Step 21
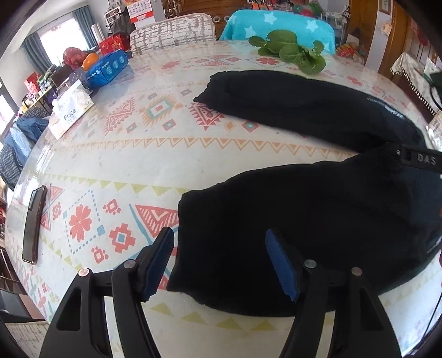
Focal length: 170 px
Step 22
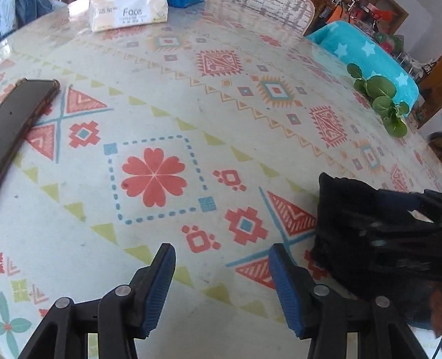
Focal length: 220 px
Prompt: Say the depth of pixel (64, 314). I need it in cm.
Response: 5.2

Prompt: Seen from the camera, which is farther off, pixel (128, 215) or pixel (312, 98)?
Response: pixel (312, 98)

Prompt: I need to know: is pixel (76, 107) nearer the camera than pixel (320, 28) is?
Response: Yep

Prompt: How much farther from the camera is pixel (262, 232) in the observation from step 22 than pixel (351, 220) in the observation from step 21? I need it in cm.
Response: 5.3

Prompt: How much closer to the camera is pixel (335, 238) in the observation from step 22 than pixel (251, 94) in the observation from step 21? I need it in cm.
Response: 6.6

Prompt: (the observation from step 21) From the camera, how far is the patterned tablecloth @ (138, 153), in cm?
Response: 21.0

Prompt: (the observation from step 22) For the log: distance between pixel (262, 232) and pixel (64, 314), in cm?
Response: 15.2

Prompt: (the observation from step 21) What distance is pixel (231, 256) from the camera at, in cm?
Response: 12.0

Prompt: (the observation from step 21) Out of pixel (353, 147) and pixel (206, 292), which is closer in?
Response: pixel (206, 292)

